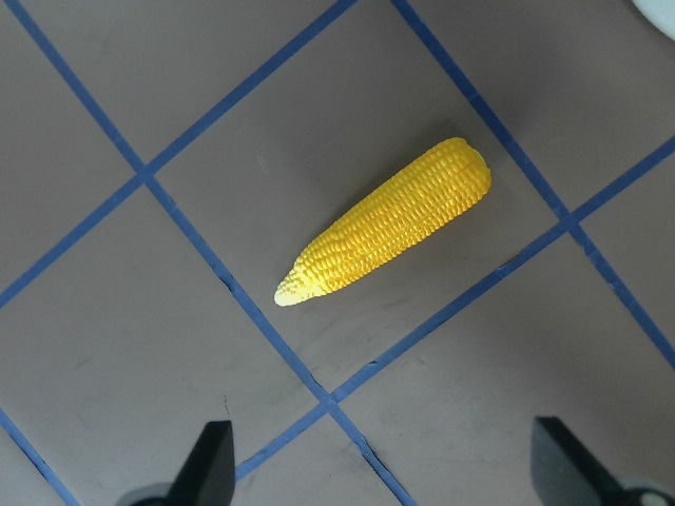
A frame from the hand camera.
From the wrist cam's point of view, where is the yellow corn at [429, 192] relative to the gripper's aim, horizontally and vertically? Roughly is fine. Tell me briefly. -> Correction is 5 cm right and 8 cm up.
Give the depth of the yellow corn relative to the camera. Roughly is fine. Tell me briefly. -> It's roughly 34 cm from the lens.
